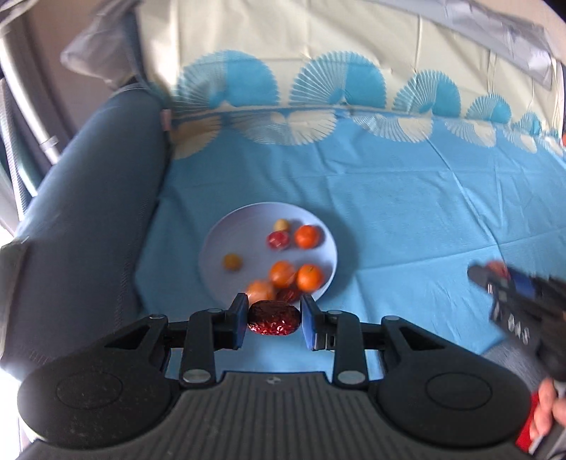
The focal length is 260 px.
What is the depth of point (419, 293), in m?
0.350
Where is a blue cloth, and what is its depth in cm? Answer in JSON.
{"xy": [409, 213], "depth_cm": 44.3}
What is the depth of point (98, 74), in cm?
47.1
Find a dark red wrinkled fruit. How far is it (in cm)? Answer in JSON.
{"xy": [268, 317], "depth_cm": 13.2}
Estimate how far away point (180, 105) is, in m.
0.567
